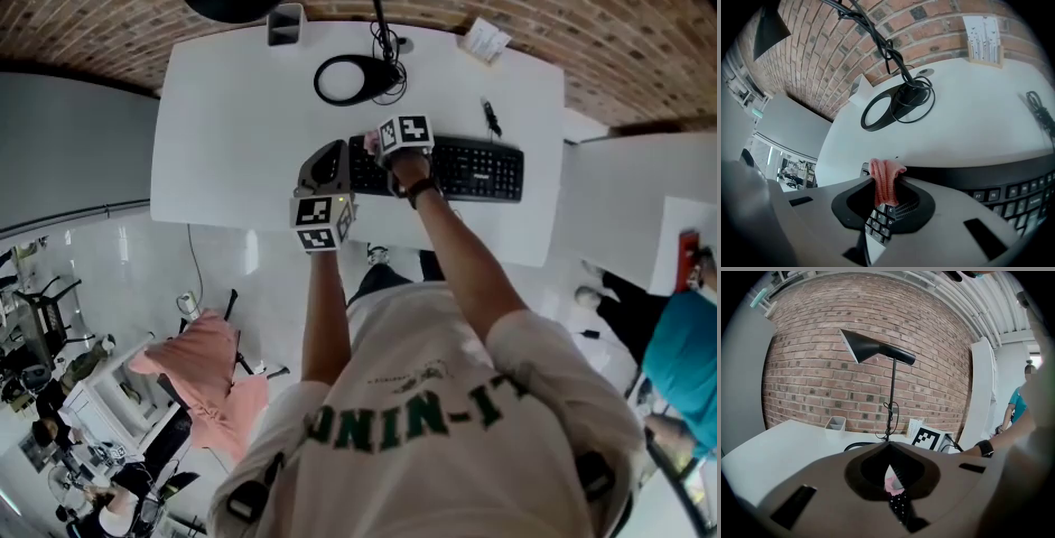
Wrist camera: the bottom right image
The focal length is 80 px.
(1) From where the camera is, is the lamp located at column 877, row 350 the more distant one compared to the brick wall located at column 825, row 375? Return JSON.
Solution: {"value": false}
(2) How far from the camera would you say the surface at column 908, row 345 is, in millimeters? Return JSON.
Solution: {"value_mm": 478}
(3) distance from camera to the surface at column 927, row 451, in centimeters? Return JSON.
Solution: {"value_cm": 7.2}
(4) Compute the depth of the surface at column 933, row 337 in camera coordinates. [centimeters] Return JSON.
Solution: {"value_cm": 51.3}
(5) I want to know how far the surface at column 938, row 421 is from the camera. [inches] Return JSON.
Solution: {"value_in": 26.3}
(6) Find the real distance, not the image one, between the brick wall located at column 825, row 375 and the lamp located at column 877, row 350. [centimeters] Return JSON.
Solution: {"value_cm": 36.6}
